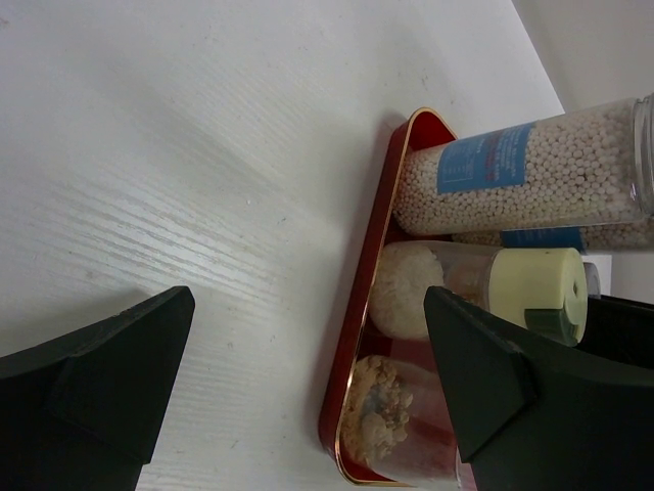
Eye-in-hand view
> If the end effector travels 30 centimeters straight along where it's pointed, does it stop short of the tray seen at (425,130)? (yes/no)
no
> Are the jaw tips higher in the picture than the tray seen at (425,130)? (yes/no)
no
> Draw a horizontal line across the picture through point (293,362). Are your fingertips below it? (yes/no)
no
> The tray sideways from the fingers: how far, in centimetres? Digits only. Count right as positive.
8.1
